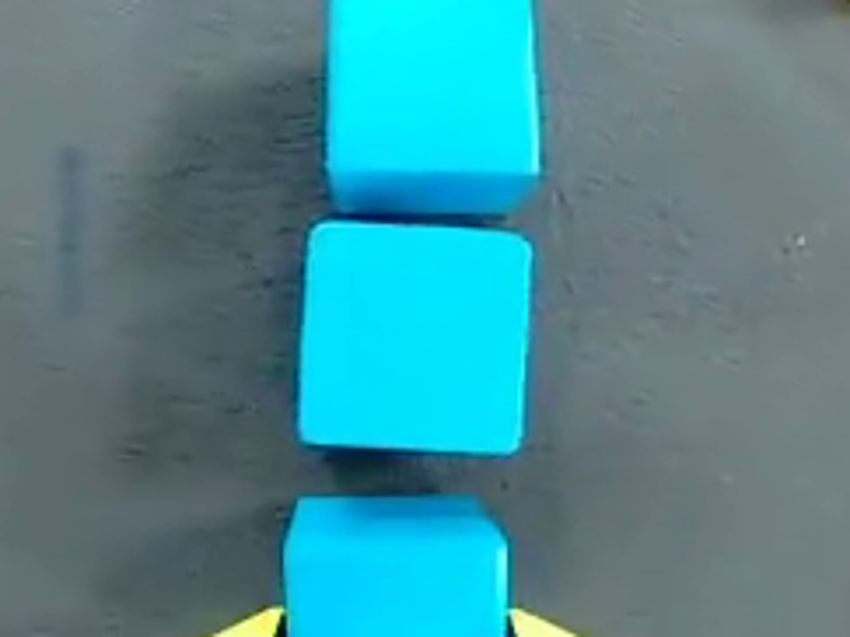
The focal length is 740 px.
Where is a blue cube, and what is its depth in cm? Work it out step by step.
Location: (435, 64)
Opposite edges: (330, 98), (536, 98)
Size in pixels = 536 - 330 = 206 px
Real size: about 2.9 cm
Depth = focal length * real size / size in pixels = 740 * 2.9 / 206 = 10.4 cm
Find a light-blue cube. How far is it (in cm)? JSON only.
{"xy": [397, 579], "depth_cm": 9.8}
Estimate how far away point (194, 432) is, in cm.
12.7
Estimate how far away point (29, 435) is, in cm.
12.6
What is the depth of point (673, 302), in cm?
13.0
